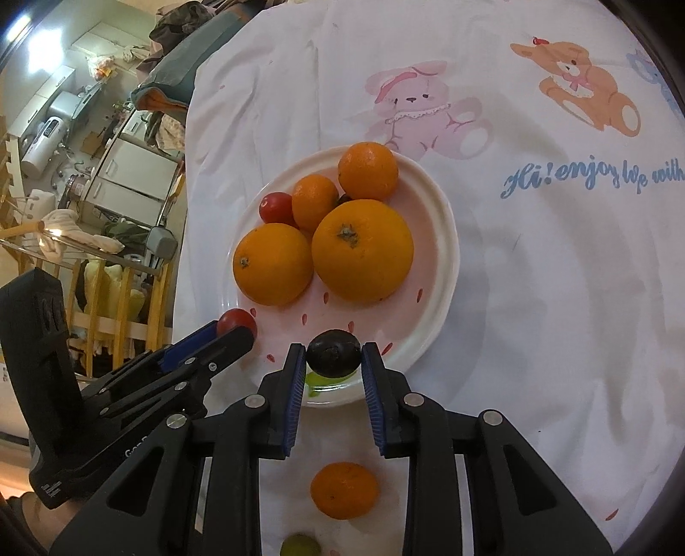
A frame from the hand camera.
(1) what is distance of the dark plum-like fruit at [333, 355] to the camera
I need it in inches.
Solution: About 4.4 inches.
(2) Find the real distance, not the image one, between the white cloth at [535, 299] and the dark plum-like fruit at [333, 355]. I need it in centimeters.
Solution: About 10.9 centimeters.
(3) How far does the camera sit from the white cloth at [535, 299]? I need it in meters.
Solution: The depth is 0.109 meters.
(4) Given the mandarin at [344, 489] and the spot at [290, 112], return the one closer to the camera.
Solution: The mandarin at [344, 489].
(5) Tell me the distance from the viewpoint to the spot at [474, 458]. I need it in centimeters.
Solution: Around 5.6 centimeters.
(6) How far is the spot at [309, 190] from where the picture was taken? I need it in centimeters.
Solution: Estimated at 18.5 centimeters.
